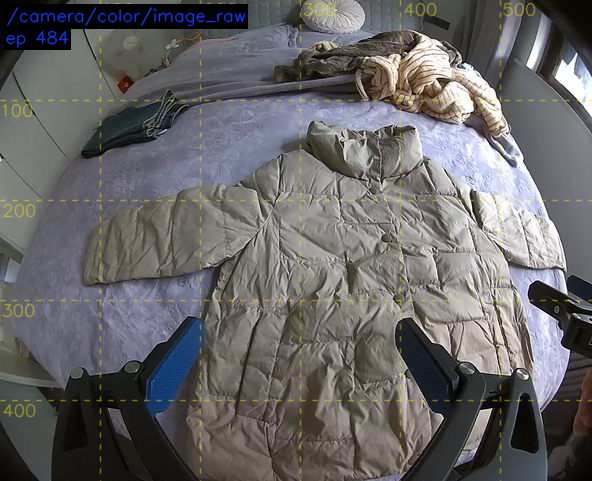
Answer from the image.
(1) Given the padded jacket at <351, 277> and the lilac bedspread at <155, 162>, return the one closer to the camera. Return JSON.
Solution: {"result": "padded jacket"}
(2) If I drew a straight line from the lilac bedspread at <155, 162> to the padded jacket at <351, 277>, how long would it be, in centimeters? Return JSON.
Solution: {"result_cm": 51.8}
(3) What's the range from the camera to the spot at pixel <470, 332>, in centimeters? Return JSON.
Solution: {"result_cm": 25.1}
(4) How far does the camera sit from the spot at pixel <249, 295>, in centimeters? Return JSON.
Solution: {"result_cm": 31.6}
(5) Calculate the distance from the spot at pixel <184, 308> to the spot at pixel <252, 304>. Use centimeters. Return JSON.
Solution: {"result_cm": 11.9}
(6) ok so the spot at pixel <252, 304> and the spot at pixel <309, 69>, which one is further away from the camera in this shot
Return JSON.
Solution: {"result": "spot at pixel <309, 69>"}
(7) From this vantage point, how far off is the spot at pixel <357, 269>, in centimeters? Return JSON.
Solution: {"result_cm": 31.7}
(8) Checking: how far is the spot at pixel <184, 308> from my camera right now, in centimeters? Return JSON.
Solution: {"result_cm": 32.4}
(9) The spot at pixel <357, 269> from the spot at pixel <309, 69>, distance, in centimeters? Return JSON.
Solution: {"result_cm": 58.7}
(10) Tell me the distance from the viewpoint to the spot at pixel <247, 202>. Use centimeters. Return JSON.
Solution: {"result_cm": 37.0}
